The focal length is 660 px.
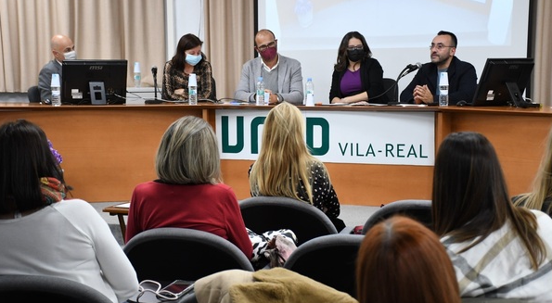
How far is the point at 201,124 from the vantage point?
92.0 inches

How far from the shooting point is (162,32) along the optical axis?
705 cm

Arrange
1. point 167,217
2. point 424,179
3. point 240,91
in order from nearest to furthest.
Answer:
1. point 167,217
2. point 424,179
3. point 240,91

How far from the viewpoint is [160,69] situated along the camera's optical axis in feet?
23.0

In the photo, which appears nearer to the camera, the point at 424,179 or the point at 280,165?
the point at 280,165

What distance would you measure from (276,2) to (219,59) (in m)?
0.83

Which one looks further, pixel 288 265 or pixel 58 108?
pixel 58 108

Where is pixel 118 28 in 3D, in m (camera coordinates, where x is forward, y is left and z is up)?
(7.07, 1.68, 1.31)

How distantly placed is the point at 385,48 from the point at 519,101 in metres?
2.16

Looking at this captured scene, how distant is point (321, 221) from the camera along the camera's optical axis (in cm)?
235

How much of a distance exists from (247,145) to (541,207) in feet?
10.0

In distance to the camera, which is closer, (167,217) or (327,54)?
(167,217)

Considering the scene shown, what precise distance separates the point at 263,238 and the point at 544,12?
178 inches

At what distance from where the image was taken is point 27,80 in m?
6.84

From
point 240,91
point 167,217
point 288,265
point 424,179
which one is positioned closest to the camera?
point 288,265

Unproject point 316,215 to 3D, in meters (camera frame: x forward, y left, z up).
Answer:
(2.35, -0.14, -0.23)

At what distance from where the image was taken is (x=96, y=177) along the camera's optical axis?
5020 millimetres

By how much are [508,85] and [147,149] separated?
2.63m

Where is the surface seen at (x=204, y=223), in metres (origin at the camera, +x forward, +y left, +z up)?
(2.19, 0.24, -0.24)

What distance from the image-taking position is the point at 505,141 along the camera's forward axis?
4.28 metres

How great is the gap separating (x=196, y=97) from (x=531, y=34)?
10.3 feet

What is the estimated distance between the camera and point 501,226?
1448 millimetres

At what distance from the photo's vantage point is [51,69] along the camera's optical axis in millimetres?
5977
